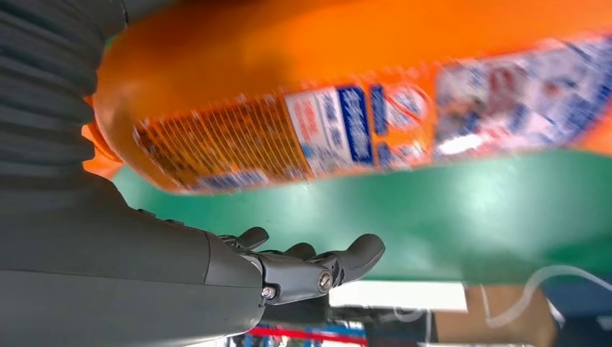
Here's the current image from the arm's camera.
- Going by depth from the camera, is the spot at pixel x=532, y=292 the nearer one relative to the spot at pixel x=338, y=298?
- Yes
